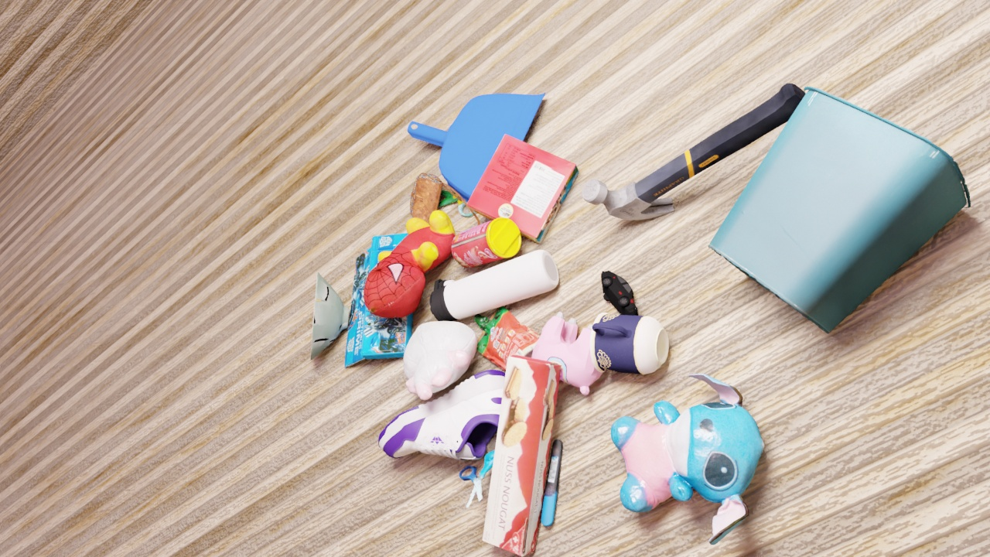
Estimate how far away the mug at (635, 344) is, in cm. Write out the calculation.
Edge pixels: (593, 344), (669, 344)
Physical size across the view ~ 10.5 cm
Apparent size = 669 - 593 = 76 px
Focal length ~ 710 px
Distance = focal length * physical size / apparent size = 710 * 10.5 / 76 = 98.1 cm
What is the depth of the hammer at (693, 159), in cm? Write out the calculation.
Edge pixels: (586, 201), (803, 93)
Physical size across the view ~ 33.4 cm
Apparent size = sqrt((803 - 586)**2 + (201 - 93)**2) = 242 px
Distance = focal length * physical size / apparent size = 710 * 33.4 / 242 = 98.0 cm
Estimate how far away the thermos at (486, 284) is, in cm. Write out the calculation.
Edge pixels: (429, 305), (557, 266)
Physical size across the view ~ 22.4 cm
Apparent size = sqrt((557 - 429)**2 + (305 - 266)**2) = 134 px
Distance = focal length * physical size / apparent size = 710 * 22.4 / 134 = 118.7 cm
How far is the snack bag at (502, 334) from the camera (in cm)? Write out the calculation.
Edge pixels: (476, 315), (527, 355)
Physical size across the view ~ 10.6 cm
Apparent size = sqrt((527 - 476)**2 + (355 - 315)**2) = 65 px
Distance = focal length * physical size / apparent size = 710 * 10.6 / 65 = 115.8 cm
